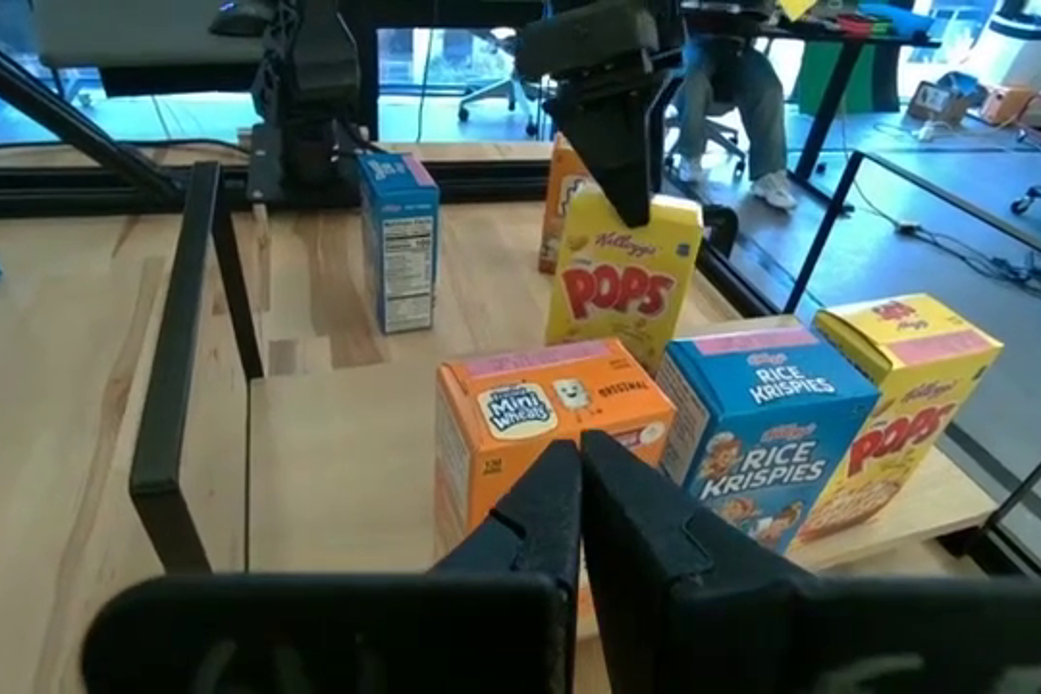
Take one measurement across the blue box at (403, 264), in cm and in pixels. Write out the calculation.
Physical size: about 13.3 cm
Endpoints: (397, 154), (407, 329)
Apparent size = sqrt((407 - 397)^2 + (329 - 154)^2) = 175 px
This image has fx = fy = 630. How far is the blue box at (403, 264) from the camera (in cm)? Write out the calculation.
Depth = focal length * physical size / apparent size = 630 * 13.3 / 175 = 47.9 cm
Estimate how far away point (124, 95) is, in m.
0.864
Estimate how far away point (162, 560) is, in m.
0.169
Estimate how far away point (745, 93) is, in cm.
307.6
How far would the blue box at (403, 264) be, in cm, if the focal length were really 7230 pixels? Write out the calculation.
Depth = focal length * physical size / apparent size = 7230 * 13.3 / 175 = 549.5 cm
